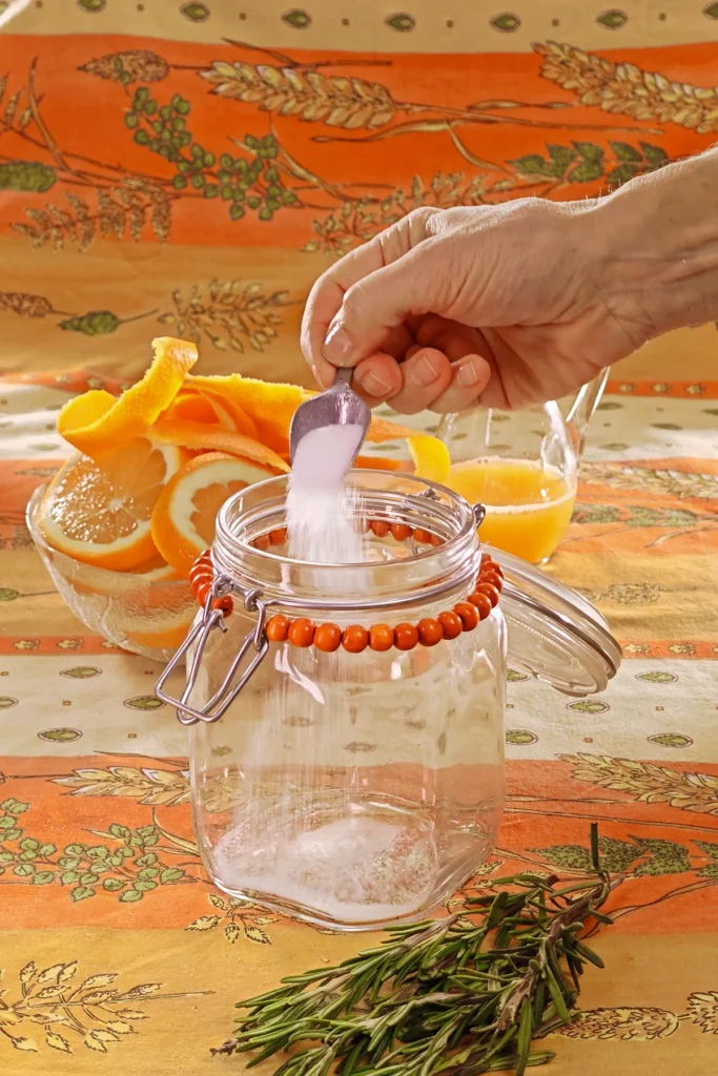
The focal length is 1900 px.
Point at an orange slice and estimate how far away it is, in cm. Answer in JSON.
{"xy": [108, 504], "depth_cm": 76.1}
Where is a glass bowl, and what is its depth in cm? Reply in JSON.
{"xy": [119, 598], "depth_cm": 74.8}
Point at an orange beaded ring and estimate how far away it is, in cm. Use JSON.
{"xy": [355, 632], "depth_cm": 60.7}
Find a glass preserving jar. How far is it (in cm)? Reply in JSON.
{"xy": [364, 703], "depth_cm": 65.1}
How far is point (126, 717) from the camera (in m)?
0.761
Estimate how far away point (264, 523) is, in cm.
67.3
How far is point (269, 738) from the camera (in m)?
0.656
